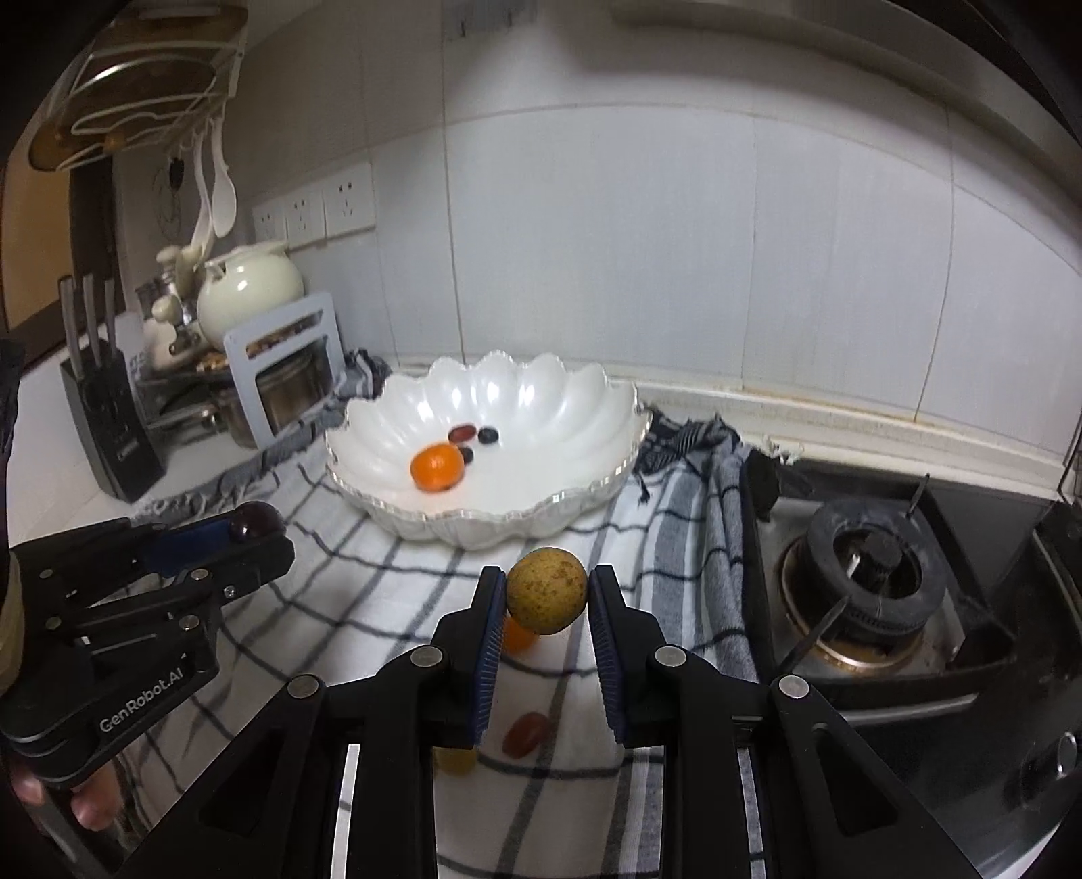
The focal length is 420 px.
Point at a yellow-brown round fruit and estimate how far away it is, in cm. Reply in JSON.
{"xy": [546, 590], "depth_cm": 11.6}
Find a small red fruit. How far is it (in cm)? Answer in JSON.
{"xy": [526, 732], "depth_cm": 18.2}
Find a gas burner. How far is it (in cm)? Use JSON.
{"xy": [873, 575], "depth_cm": 20.6}
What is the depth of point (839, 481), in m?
0.283
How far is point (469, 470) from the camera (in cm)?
39.0
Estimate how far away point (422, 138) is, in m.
0.360
